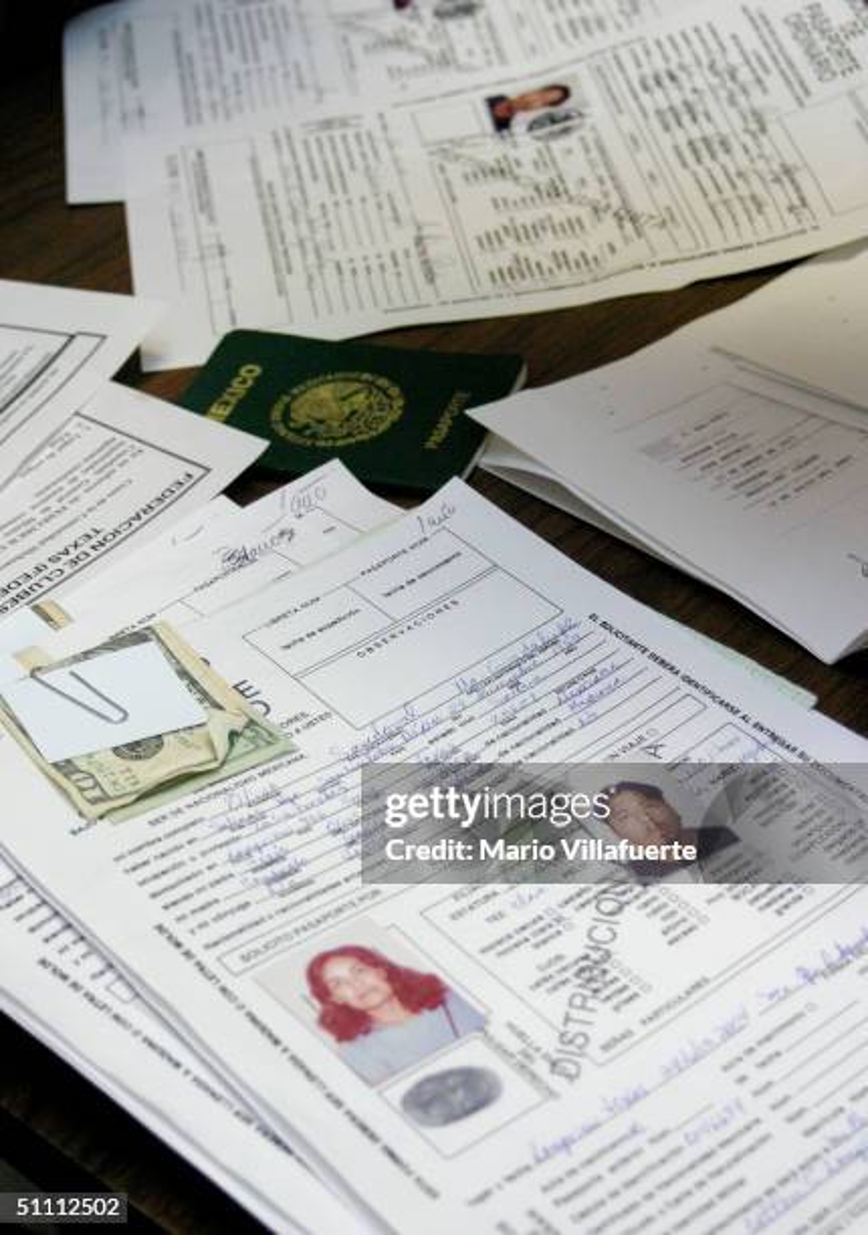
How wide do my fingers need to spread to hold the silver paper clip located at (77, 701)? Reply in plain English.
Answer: From the image, the width of the silver paper clip located at (77, 701) is estimated at 0.9 centimeters.
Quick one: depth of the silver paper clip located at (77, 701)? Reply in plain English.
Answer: The camera is separated from the silver paper clip located at (77, 701) by 84.8 centimeters.
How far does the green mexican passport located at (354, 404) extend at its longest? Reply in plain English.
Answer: Measured end to end, the green mexican passport located at (354, 404) is approximately 12.5 centimeters.
